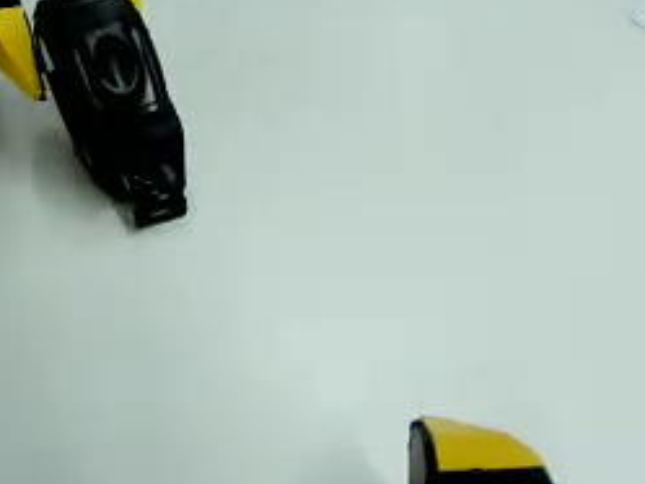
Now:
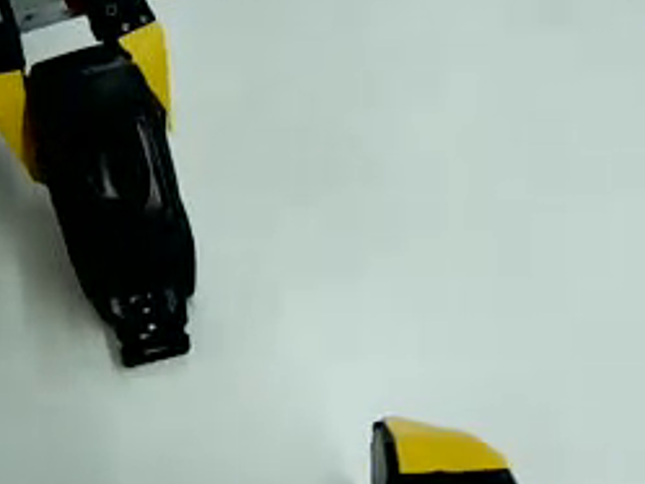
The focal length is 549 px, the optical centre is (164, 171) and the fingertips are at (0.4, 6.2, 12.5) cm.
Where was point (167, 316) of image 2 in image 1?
[167, 186]
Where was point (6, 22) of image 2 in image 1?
out of view
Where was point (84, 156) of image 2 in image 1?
[94, 63]
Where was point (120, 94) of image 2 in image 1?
[117, 13]
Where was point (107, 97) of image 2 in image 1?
[107, 16]
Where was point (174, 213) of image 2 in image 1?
[166, 106]
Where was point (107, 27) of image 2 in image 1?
out of view
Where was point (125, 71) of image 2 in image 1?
out of view
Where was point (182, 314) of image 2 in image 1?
[180, 182]
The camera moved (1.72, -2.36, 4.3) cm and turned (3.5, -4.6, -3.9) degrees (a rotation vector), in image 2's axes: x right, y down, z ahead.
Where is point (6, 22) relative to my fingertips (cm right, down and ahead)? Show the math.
In image 1: out of view, so can't triangulate
Depth: about 22.4 cm
Right of the camera: about -6.8 cm
Down from the camera: about -6.5 cm
From the fingertips = (right, down, depth) - fingertips = (-6.8, -6.5, 22.4) - (0.4, 6.2, 12.5) = (-7.2, -12.7, 9.9) cm
If I closed now, would that point be between the fingertips? no
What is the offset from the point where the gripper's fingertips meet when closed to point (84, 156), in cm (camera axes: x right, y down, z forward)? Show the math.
In image 1: (94, 63)
Lens distortion: small
With the camera's turn undone = (94, 63) rotated by (-3.5, 4.6, 3.9) degrees = (145, 95)
Shift in x = 145 - 84 = 61 px
Pixels from centre = 145 - 164 = -19 px
Depth = (focal length * move right - pixels from centre * move ahead) / shift = (549 * 1.72 - (-19) * 4.3) / 61 = (944.28 - (-81.7)) / 61 = 1025.98 / 61 = 16.8 cm
Right of the camera = (x - centre x) * depth / focal length = (84 - 164) * 16.8 / 549 = -2.4 cm
Down from the camera = (y - centre y) * depth / focal length = (156 - 171) * 16.8 / 549 = -0.5 cm
From the fingertips = (right, down, depth) - fingertips = (-2.4, -0.5, 16.8) - (0.4, 6.2, 12.5) = (-2.8, -6.7, 4.3) cm
If I closed now, would that point be between the fingertips? no
